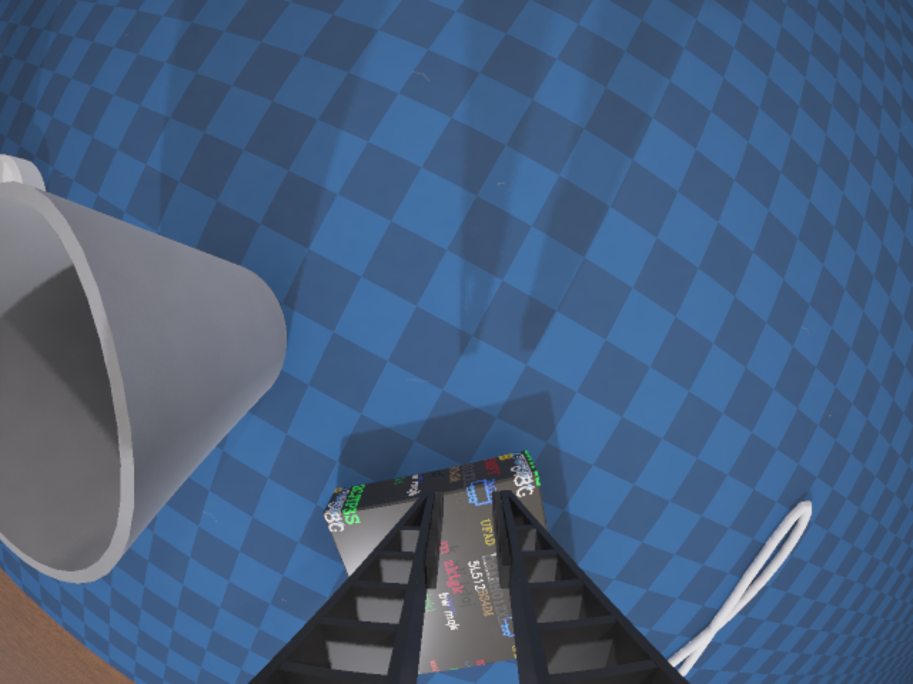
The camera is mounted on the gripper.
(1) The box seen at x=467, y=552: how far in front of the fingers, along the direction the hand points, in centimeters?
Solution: 1.7 centimeters
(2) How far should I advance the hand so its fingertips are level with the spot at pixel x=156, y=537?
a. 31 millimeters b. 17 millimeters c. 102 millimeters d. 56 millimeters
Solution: a
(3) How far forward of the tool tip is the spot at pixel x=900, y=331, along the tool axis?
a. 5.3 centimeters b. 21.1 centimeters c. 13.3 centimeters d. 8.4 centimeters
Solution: a
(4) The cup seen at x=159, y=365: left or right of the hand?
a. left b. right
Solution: a
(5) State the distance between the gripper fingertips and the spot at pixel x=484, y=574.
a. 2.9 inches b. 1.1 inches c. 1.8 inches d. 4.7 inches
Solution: c
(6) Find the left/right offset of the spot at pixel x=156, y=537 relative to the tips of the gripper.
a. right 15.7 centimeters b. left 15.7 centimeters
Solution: b
